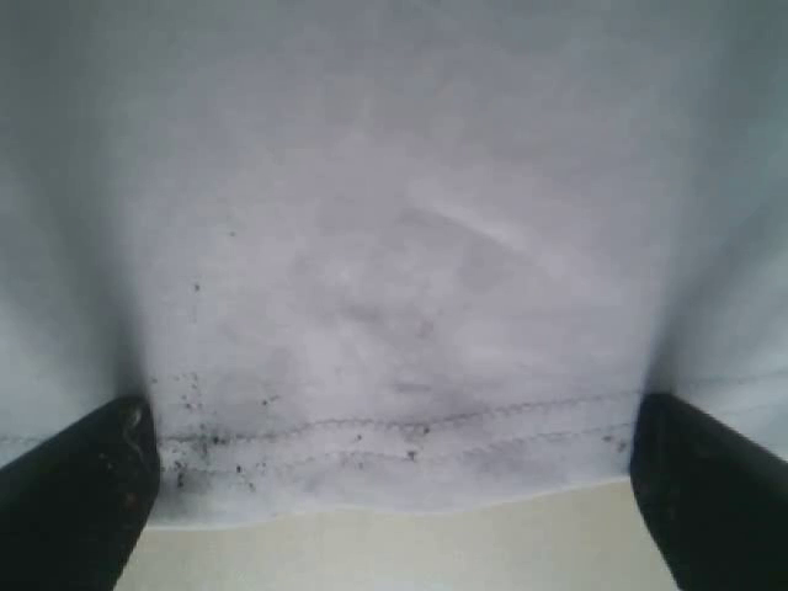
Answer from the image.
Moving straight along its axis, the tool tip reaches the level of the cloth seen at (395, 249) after 7 millimeters.
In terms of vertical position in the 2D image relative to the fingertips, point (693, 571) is further down.
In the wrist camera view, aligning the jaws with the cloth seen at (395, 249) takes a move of 1 millimeter to the left and 38 millimeters up.
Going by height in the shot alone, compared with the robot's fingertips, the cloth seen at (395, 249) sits higher.
